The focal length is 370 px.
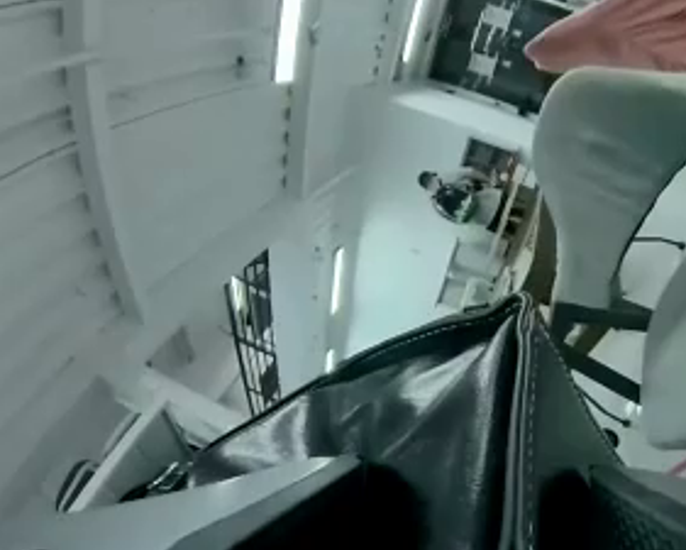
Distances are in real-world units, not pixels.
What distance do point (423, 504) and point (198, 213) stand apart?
3.081 m

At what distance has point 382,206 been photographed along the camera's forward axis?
4.608 metres

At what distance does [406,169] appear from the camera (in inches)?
168.87

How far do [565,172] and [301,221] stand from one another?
3516 mm

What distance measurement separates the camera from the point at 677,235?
1.085 meters

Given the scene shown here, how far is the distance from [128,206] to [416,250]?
3.267 meters

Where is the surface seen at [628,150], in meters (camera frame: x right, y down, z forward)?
(0.479, -0.229, 0.492)

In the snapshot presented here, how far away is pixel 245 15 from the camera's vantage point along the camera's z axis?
7.832ft

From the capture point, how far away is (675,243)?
1.067 meters

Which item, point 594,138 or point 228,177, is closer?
point 594,138

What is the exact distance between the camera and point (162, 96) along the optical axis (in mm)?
2170

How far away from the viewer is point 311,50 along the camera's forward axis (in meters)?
2.961

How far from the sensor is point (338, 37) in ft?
10.964

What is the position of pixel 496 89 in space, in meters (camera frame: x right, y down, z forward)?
(2.152, -2.853, 4.876)

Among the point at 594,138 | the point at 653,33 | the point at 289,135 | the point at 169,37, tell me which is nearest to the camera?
the point at 594,138

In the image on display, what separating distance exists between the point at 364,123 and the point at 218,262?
2375 millimetres

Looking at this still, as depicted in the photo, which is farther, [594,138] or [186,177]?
[186,177]

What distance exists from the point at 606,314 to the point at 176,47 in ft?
8.452

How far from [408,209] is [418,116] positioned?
3.660 feet

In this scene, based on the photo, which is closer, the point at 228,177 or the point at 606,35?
the point at 606,35

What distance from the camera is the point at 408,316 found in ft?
16.892

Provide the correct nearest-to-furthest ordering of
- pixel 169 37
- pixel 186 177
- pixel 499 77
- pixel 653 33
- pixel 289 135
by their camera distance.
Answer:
pixel 653 33 → pixel 169 37 → pixel 186 177 → pixel 289 135 → pixel 499 77

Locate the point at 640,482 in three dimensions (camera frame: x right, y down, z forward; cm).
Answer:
(5.9, 4.5, 5.4)
